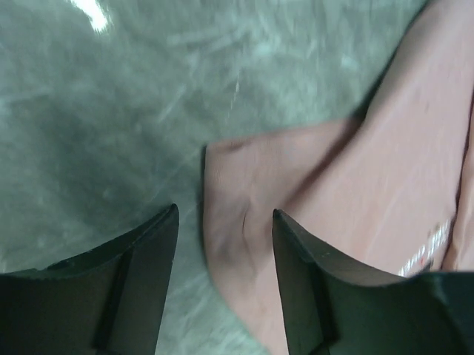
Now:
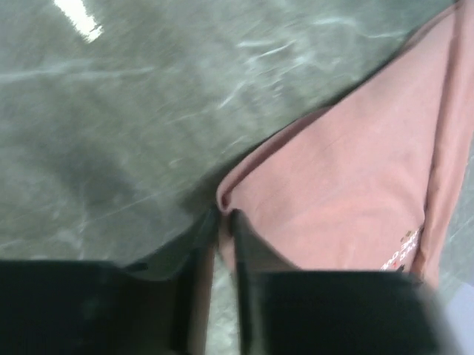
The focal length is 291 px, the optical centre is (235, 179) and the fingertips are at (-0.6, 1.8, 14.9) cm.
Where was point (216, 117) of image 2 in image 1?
[156, 133]
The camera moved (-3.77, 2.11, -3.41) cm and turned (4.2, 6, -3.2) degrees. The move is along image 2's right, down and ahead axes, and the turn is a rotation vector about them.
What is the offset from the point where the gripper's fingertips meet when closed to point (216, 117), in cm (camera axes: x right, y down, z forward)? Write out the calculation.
In image 1: (156, 133)
Lens distortion: small
Without the rotation = (156, 133) rotated by (-4.2, -6, 3.2) degrees = (125, 148)
Parallax in x = 125 - 216 = -91 px
Pixels from centre = 125 - 235 = -110 px
Depth = (focal length × move right - pixels from centre × move ahead) / parallax = (291 × (-3.77) - (-110) × (-3.41)) / (-91) = (-1097.07 - 375.1) / (-91) = -1472.17 / (-91) = 16.2 cm
Right of the camera = (x - centre x) × depth / focal length = (216 - 235) × 16.2 / 291 = -1.1 cm
Down from the camera = (y - centre y) × depth / focal length = (117 - 179) × 16.2 / 291 = -3.5 cm
From the fingertips = (right, down, depth) - fingertips = (-1.1, -3.5, 16.2) - (-0.6, 1.8, 14.9) = (-0.5, -5.3, 1.3) cm
Between the fingers? no
